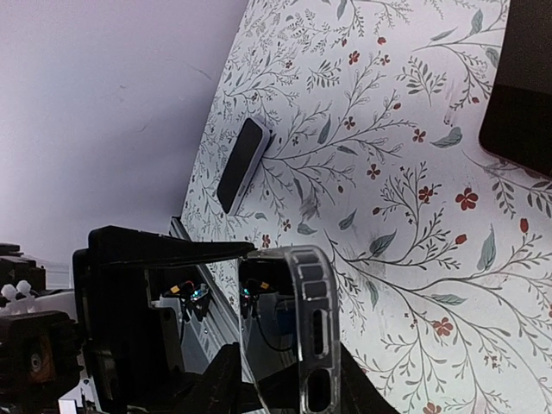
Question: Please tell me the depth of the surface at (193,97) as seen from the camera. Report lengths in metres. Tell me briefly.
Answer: The surface at (193,97) sits 0.654 m from the camera.

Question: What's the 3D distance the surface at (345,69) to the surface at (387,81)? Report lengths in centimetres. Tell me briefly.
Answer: The surface at (345,69) and the surface at (387,81) sit about 6.5 cm from each other.

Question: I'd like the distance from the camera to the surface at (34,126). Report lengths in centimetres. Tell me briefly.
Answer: The range from the camera to the surface at (34,126) is 47.3 cm.

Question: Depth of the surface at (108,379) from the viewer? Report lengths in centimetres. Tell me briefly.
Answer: Along the camera's viewing axis, the surface at (108,379) is 12.6 cm out.

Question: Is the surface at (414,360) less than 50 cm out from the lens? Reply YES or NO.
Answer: YES

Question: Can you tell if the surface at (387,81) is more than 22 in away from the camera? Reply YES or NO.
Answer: NO

